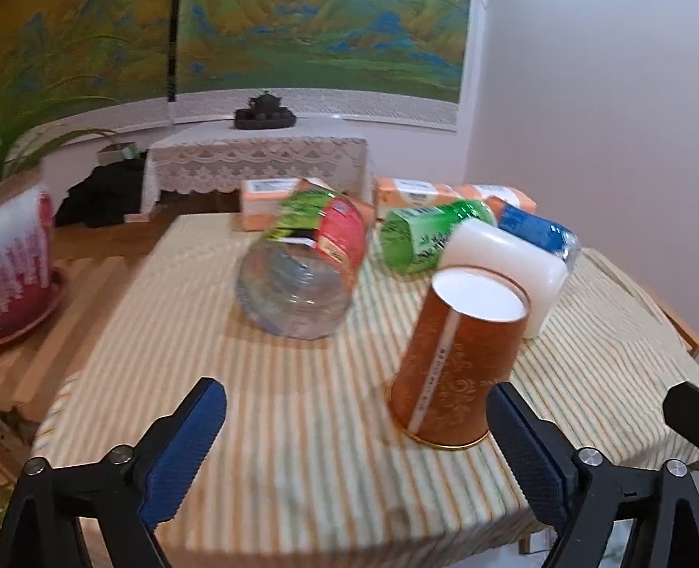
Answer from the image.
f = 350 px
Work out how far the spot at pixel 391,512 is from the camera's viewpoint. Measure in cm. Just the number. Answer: 14.3
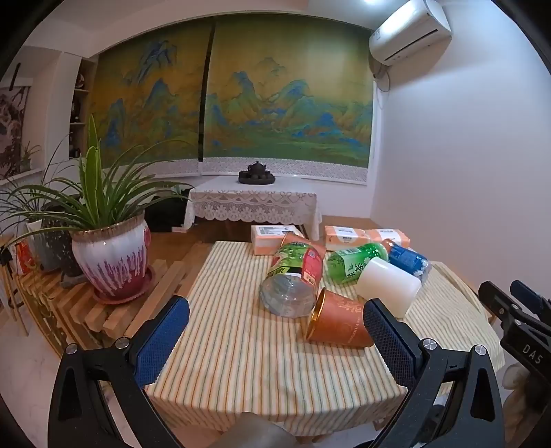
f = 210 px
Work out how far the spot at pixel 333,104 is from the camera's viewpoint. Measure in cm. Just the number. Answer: 153.4
